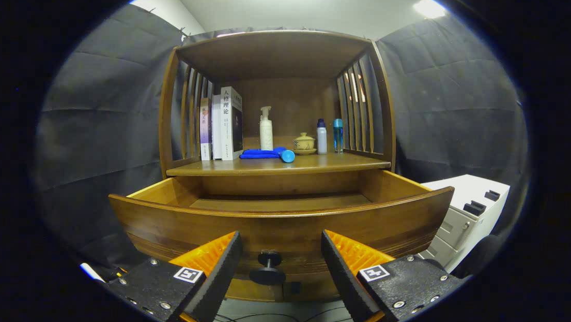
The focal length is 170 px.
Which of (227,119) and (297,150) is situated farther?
(297,150)

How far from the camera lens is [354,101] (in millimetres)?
523

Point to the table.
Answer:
[280, 163]

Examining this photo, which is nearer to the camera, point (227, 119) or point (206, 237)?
point (206, 237)

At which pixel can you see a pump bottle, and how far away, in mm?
(266,130), 567 mm

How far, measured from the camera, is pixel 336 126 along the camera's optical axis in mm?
592

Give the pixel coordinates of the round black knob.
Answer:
(268, 268)

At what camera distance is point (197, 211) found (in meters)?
0.138

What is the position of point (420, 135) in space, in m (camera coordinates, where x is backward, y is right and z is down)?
(-0.955, 1.012, -0.217)

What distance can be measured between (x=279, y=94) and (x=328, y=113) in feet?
0.737

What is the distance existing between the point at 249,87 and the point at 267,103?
11.8 cm

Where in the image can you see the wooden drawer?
(280, 223)

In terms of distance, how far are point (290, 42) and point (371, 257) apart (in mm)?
526

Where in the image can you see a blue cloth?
(260, 151)

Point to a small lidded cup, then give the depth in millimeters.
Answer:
[304,143], 566 millimeters

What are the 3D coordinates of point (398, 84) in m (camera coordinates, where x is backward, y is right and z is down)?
(-1.032, 0.944, -0.731)

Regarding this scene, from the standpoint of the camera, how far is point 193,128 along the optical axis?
18.35 inches

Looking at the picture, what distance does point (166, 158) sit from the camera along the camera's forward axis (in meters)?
0.334

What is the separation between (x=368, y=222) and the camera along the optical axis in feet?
0.462

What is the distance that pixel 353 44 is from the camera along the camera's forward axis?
34.5 centimetres

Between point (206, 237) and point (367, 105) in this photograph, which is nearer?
point (206, 237)

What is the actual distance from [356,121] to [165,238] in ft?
1.984

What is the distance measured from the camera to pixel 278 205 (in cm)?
41.3
